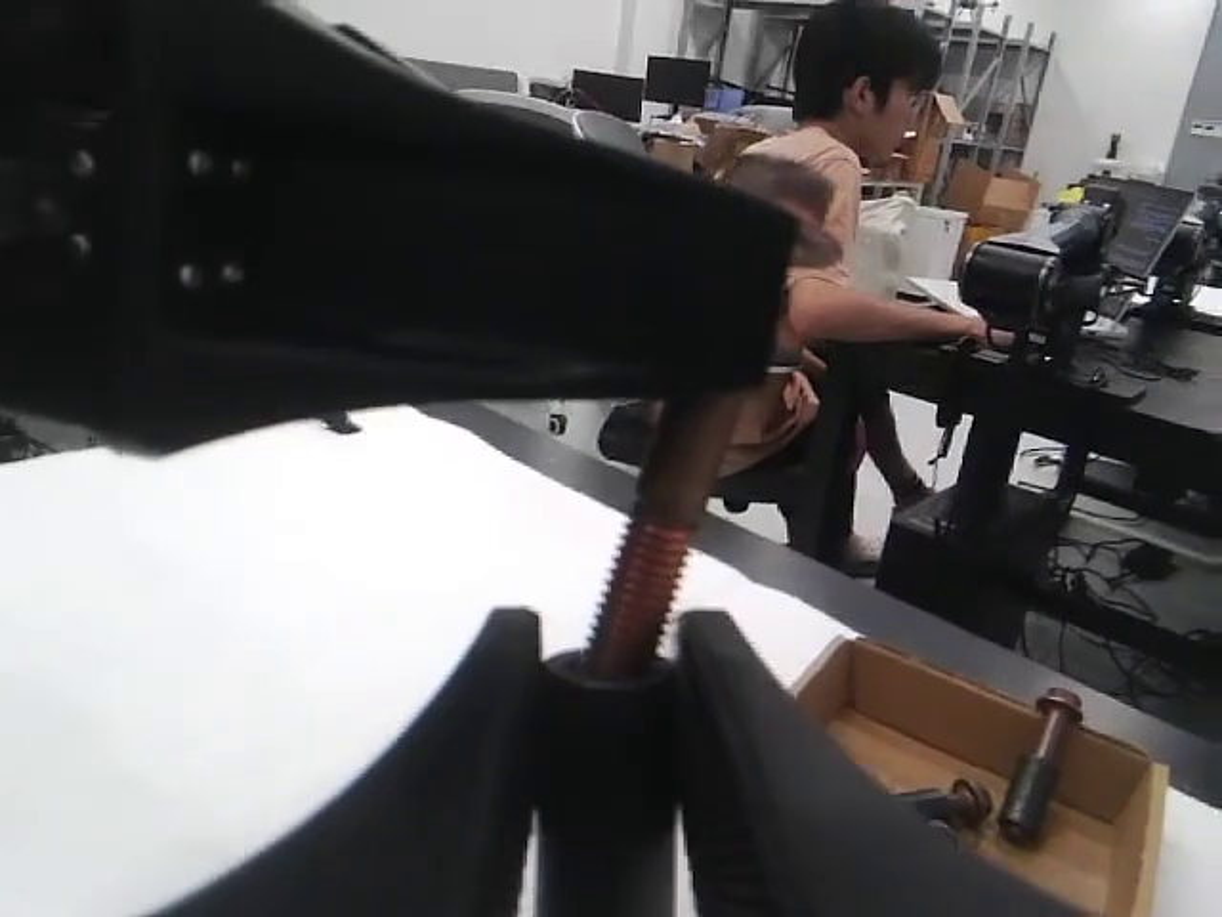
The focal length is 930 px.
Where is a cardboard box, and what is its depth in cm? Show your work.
Location: (1003, 199)
Edges: (950, 188), (1034, 204)
Apparent span = sqrt((1034 - 950)^2 + (204 - 188)^2) = 86 px
Physical span ≈ 45.7 cm
Distance = focal length * physical span / apparent span = 930 * 45.7 / 86 = 494.2 cm
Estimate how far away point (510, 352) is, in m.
0.098
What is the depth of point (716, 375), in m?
0.105
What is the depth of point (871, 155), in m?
1.742
